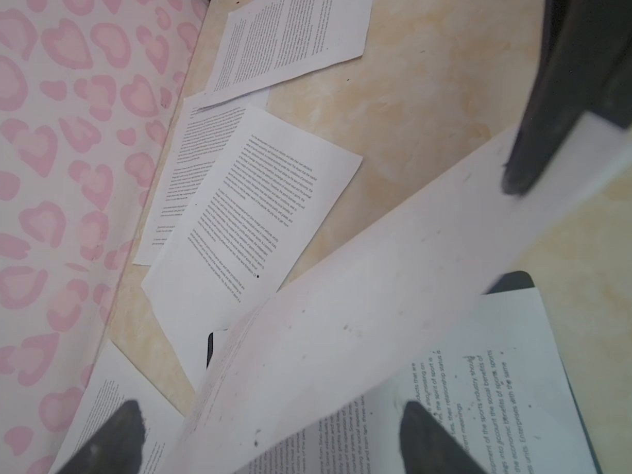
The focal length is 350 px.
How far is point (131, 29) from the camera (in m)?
0.63
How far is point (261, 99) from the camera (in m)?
0.50
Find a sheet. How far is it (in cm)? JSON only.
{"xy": [278, 176], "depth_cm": 42.1}
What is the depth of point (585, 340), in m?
0.21
